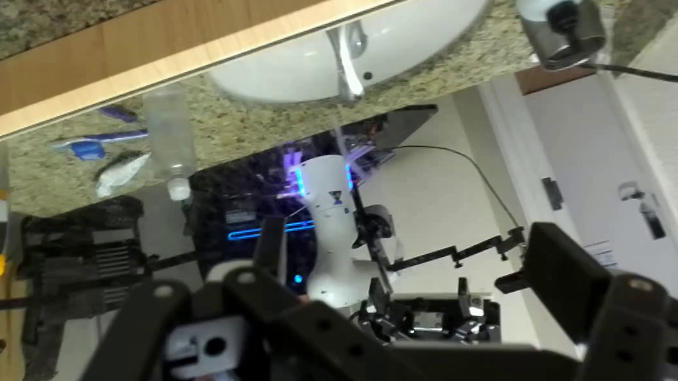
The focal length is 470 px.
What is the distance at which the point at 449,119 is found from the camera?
2175 mm

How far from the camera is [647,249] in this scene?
2929mm

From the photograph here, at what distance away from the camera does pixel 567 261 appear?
5.55 inches

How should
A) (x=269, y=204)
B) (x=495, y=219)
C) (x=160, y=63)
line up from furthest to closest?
(x=495, y=219), (x=269, y=204), (x=160, y=63)

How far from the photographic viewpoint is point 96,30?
40.0 cm

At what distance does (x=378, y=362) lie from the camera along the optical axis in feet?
0.270

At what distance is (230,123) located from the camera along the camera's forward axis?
851 millimetres

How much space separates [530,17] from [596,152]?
294.2 cm

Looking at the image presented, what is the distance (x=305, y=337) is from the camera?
8.8cm

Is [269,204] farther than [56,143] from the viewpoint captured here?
Yes

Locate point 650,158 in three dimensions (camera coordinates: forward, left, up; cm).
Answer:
(84.9, -54.5, 5.6)

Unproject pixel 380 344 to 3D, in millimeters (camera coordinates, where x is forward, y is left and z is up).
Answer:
(89, -8, -29)

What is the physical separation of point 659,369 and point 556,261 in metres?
0.064

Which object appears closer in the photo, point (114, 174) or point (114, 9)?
point (114, 9)

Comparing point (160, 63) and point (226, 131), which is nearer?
point (160, 63)

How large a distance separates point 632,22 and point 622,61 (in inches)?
2.62

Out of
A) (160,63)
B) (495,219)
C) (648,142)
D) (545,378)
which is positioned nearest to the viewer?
(545,378)

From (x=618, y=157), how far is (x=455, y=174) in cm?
155.4

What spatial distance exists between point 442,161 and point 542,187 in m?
0.431

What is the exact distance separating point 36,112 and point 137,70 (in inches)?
3.95

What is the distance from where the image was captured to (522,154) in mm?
1952

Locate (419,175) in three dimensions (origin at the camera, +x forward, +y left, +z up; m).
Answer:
(2.156, -0.363, 0.068)

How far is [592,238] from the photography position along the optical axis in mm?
2976
